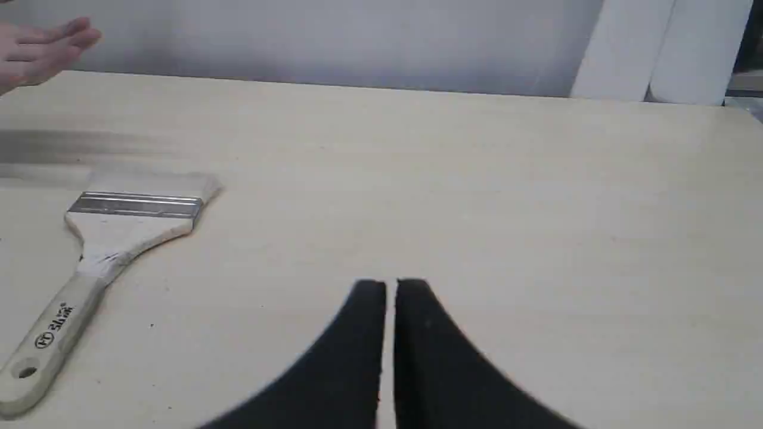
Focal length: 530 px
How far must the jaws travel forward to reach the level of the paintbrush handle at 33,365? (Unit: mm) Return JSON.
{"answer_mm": 130}
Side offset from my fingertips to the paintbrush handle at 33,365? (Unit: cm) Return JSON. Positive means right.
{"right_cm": -19.0}
